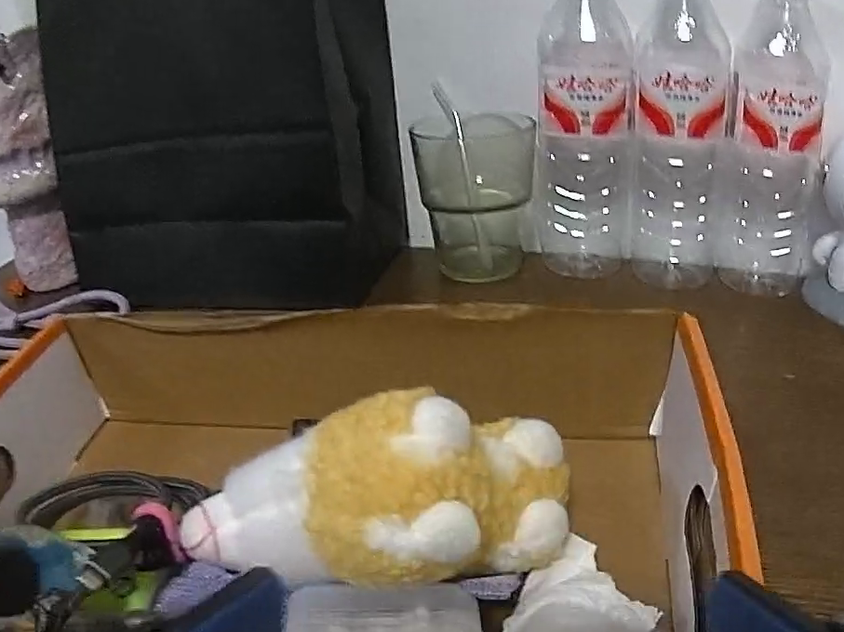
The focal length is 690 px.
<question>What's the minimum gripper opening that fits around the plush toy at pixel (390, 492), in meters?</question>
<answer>0.056 m</answer>
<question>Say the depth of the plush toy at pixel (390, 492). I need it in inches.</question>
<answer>7.5 in</answer>
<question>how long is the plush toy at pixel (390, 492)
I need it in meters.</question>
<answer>0.129 m</answer>
